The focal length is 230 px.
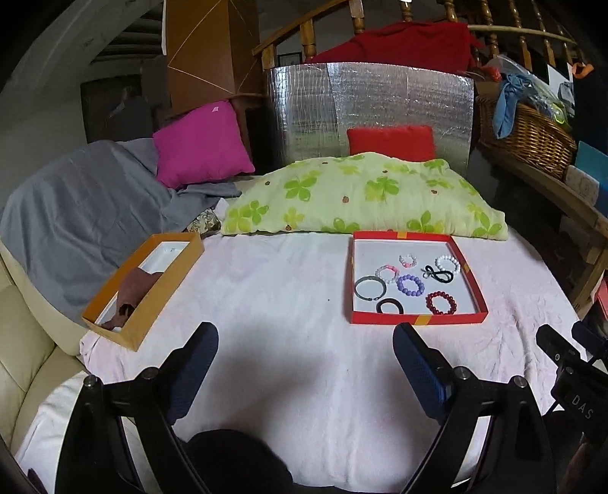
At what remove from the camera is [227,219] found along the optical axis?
2.210 ft

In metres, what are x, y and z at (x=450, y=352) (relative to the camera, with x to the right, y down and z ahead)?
(0.243, 0.152, 0.311)

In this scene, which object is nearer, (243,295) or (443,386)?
(443,386)

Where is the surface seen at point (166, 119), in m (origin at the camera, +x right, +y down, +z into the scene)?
(-0.695, -0.719, 0.868)

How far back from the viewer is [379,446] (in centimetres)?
22.4

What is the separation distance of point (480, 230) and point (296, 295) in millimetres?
561

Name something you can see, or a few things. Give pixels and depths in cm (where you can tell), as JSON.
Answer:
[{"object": "brownish cloth", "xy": [133, 293], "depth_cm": 41.5}, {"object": "grey blanket", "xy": [84, 213]}, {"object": "black hair tie", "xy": [390, 306]}, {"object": "green-flowered pillow", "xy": [361, 198], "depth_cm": 59.9}, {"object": "dark red beaded bracelet", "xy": [441, 303]}, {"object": "magenta cushion", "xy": [201, 144], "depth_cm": 76.3}]

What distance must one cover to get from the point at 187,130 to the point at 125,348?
834 millimetres

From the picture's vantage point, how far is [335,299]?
44.3 centimetres

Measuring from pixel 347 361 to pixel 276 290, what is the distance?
21.0cm

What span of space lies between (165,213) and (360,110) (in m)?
0.95

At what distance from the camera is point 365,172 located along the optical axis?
670 millimetres

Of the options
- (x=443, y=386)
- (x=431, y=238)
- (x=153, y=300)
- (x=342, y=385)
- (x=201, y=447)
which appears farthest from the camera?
(x=431, y=238)

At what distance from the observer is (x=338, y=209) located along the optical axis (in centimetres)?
60.5

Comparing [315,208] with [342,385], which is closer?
[342,385]

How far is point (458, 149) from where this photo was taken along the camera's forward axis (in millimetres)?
864

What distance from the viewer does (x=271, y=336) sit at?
0.39 meters

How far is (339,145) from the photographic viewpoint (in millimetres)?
1060
